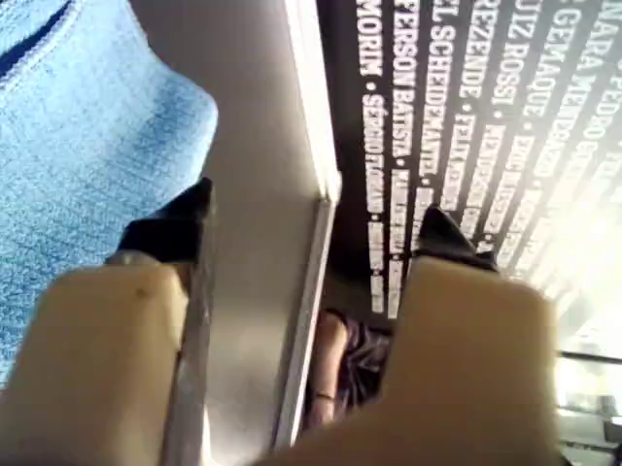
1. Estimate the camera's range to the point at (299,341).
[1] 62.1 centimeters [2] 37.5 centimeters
1
